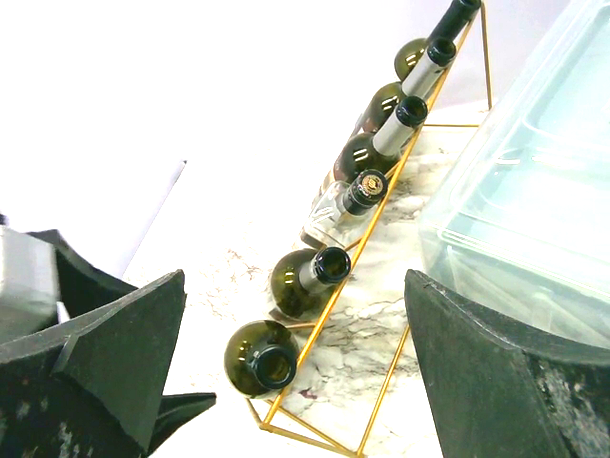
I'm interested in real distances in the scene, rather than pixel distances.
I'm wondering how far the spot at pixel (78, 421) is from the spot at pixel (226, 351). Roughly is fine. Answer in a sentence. The straight-line distance between the spot at pixel (226, 351) and the spot at pixel (78, 421) is 0.29 metres.
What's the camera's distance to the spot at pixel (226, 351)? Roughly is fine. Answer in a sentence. The spot at pixel (226, 351) appears at a camera distance of 0.36 metres.
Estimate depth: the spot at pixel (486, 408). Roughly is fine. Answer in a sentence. The camera is separated from the spot at pixel (486, 408) by 0.08 metres.
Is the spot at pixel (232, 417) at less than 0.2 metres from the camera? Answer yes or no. no
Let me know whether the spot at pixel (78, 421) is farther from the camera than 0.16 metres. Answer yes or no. no
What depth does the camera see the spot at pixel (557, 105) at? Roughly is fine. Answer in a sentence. From where the picture was taken, the spot at pixel (557, 105) is about 0.31 metres away.
